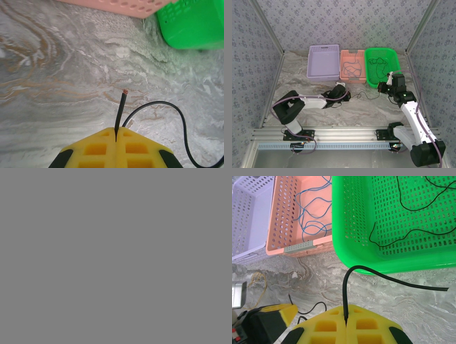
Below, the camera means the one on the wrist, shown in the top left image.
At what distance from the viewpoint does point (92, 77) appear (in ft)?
0.481

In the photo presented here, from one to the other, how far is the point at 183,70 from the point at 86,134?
8.33 inches

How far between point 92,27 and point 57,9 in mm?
40

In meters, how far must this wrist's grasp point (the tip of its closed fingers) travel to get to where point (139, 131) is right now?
0.087

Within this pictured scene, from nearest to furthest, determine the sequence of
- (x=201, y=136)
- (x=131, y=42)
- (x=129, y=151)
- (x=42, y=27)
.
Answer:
(x=129, y=151), (x=42, y=27), (x=131, y=42), (x=201, y=136)

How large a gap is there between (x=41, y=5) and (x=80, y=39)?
4.5 cm

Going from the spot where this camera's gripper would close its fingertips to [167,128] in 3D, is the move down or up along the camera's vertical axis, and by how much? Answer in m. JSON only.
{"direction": "down", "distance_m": 0.031}

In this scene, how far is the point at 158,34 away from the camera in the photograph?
227mm

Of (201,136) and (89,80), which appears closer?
(89,80)

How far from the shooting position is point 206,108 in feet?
0.922

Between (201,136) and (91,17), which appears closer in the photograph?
(91,17)

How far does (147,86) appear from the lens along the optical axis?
0.191 meters

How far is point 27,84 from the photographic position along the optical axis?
4.39 inches

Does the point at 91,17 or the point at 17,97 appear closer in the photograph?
the point at 17,97

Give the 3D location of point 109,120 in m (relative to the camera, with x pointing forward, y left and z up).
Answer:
(0.149, 0.004, -0.039)

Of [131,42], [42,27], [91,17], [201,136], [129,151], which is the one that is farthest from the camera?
[201,136]

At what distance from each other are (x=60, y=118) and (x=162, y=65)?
0.564 ft

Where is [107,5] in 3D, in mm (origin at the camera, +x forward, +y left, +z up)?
(155, 7, 90)

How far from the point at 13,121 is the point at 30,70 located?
0.138 ft

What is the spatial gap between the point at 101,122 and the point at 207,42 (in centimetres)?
17.3

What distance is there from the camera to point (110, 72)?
0.161 metres

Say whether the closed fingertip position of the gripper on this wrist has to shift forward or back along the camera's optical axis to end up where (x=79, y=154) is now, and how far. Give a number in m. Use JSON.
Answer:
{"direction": "back", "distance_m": 0.032}

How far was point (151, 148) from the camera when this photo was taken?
6.4cm

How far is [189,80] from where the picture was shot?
26.0 centimetres

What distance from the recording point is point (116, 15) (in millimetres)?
181

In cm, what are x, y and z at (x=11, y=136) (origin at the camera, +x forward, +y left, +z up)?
(10.0, 7.5, -3.8)

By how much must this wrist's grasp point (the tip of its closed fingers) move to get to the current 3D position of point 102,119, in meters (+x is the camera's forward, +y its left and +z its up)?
(0.051, 0.014, -0.002)
